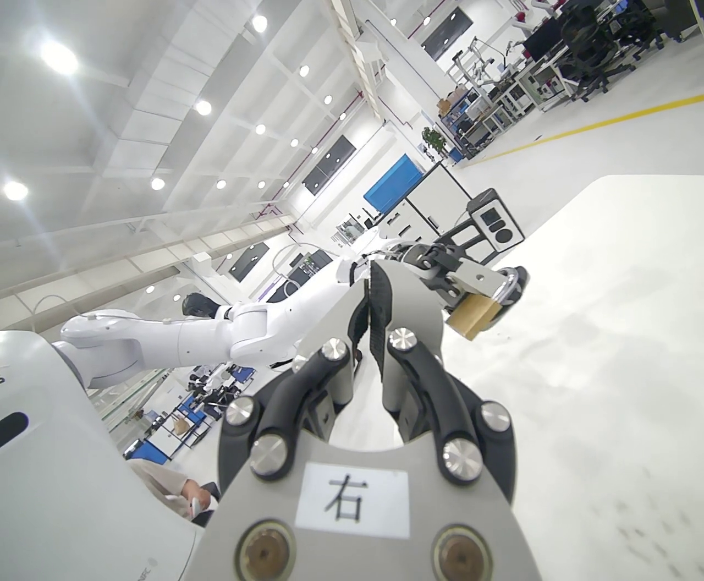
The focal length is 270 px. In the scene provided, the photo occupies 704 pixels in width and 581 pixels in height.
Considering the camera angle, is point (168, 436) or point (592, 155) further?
point (168, 436)

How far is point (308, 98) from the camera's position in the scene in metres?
5.661

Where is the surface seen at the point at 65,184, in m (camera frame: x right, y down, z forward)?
(-3.790, -1.187, 3.187)

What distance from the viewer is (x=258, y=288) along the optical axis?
628.8 centimetres

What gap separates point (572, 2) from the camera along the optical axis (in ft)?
8.968

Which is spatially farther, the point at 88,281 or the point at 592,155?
the point at 88,281

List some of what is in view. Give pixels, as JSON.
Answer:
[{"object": "brass padlock", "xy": [474, 318]}]

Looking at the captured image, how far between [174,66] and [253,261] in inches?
154.85

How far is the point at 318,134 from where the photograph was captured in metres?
6.433

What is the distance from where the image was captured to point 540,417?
271mm

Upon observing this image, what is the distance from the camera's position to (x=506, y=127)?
16.734ft

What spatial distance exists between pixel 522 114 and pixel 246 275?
22.086 ft

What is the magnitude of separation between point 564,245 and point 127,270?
18.787 feet

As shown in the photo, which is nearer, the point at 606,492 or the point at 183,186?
the point at 606,492

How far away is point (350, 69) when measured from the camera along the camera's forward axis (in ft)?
19.290

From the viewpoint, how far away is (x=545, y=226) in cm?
53.0

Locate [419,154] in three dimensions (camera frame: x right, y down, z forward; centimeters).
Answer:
(162.1, -282.3, 616.7)

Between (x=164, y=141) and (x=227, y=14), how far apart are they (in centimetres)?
198.9
